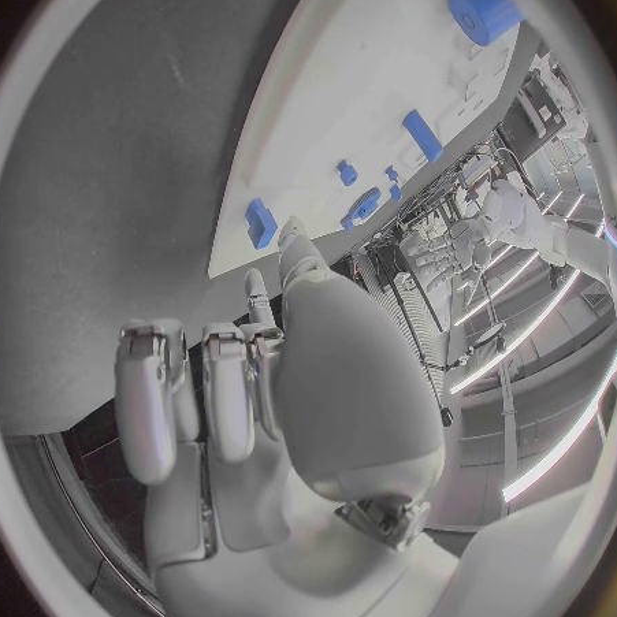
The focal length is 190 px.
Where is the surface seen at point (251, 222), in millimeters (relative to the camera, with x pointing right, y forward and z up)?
(-44, 133, 53)

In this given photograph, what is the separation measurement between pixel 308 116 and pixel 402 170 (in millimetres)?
269

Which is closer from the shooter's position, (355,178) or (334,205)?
(355,178)

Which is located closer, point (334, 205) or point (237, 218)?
point (237, 218)

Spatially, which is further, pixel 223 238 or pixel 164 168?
pixel 223 238

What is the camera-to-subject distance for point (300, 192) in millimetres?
158

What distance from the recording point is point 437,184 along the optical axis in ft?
1.734

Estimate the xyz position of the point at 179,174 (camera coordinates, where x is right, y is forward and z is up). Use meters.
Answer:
(-0.071, 0.076, 0.059)

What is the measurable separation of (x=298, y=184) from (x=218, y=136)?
0.063m

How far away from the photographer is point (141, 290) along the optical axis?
124mm

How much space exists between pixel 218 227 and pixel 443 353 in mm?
3308

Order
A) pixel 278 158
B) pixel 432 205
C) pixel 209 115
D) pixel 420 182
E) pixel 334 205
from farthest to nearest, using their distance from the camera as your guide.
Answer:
pixel 432 205
pixel 420 182
pixel 334 205
pixel 278 158
pixel 209 115

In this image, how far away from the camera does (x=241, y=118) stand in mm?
73

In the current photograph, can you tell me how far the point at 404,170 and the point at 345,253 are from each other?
0.467 metres

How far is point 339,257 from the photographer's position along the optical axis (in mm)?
739

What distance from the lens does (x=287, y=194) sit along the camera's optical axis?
15.1 centimetres

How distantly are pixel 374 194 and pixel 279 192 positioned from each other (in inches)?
7.19

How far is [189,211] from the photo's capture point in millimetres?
103

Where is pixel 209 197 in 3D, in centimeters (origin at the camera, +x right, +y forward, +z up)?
(-6.7, 10.6, 6.0)

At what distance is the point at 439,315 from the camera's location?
0.695 meters

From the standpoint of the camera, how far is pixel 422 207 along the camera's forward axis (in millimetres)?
663

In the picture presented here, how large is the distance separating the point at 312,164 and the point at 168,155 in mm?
89

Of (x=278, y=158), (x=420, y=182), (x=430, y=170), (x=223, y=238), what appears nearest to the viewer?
(x=278, y=158)
